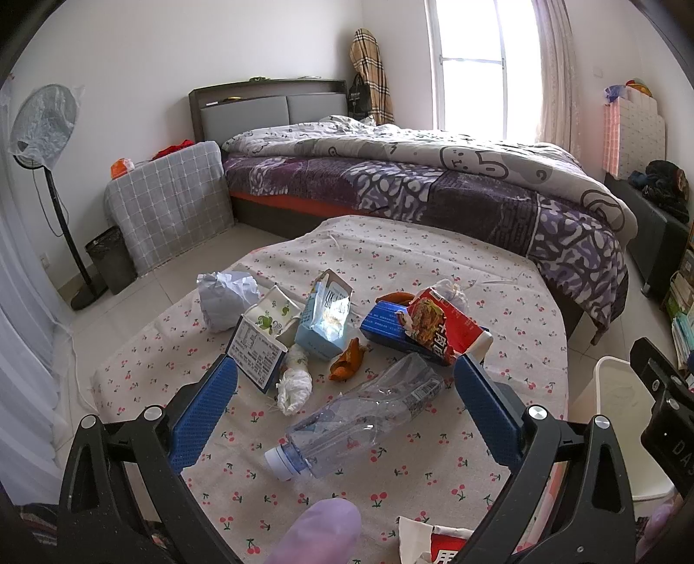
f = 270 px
Question: Please estimate how far the counter at (499, 278) lies from the red snack box at (447, 326). In centimeters, please. Round it. Leave out the unit.
Answer: 25

Question: Please estimate how far the surface at (440, 473) lies from the crushed plastic bottle at (360, 417). In centimeters, please. Round it. Leave out the unit.
Answer: 10

Question: Please estimate how far the orange peel at (347, 360) lies from the twisted tissue at (295, 382). In centimeters, please. Round it. Leave out the unit.
Answer: 7

Question: Please estimate how far the surface at (330, 182) lies from the surface at (172, 185). In centimeters, please. Round it. Leave out the unit.
Answer: 87

